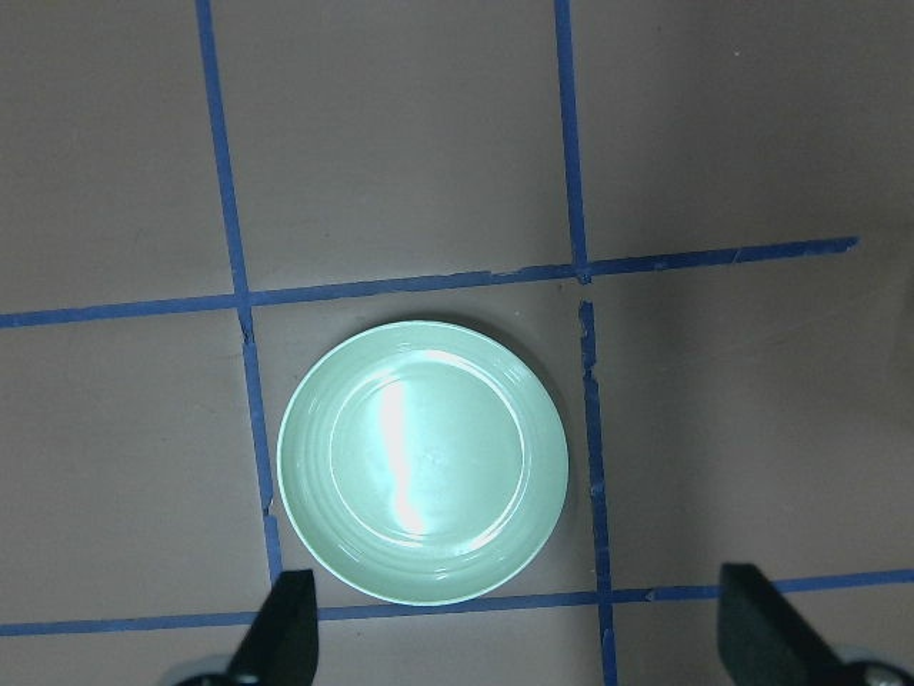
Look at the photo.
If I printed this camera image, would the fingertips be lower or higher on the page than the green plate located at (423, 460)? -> lower
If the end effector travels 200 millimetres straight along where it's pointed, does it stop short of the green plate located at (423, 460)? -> yes
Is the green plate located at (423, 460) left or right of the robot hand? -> left
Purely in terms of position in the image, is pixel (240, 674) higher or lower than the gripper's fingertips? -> lower
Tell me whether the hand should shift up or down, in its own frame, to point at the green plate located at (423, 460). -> down
